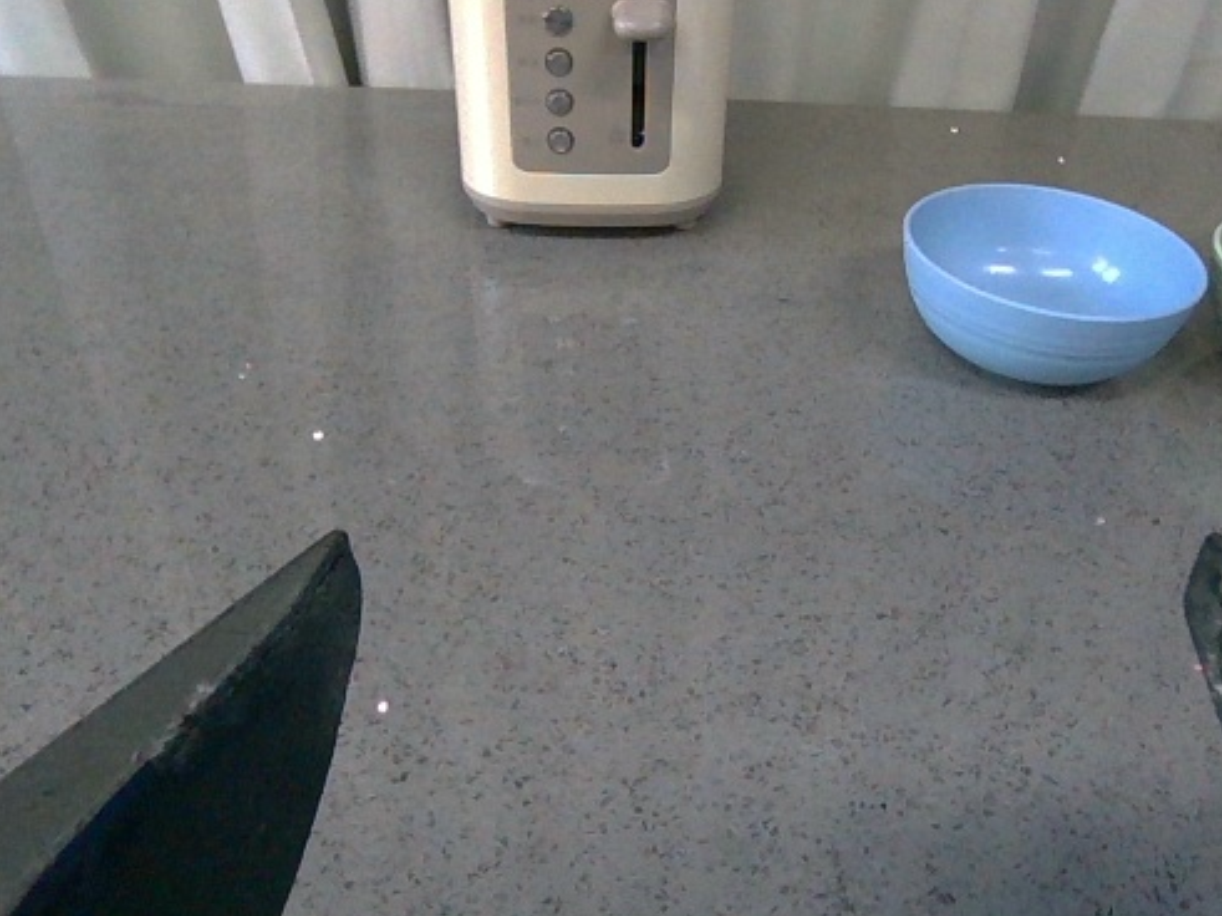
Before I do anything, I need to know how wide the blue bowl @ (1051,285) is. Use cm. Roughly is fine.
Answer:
13
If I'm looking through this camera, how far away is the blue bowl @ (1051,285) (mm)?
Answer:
508
